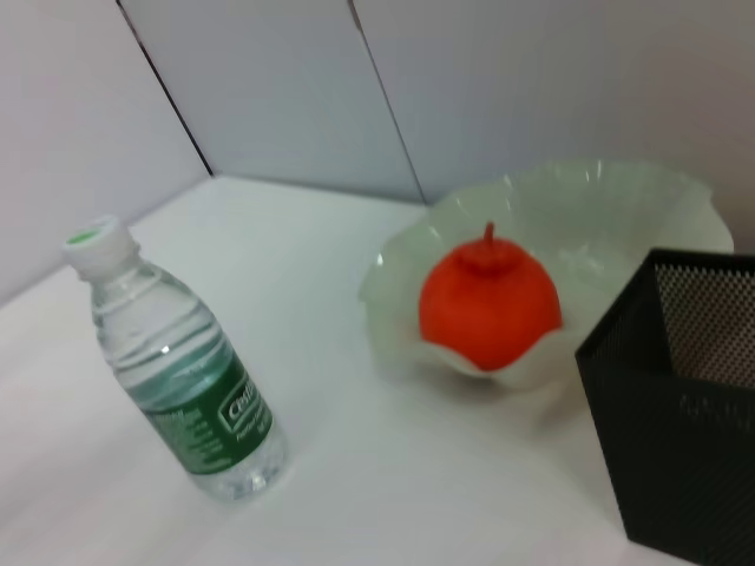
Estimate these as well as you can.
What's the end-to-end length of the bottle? about 18 cm
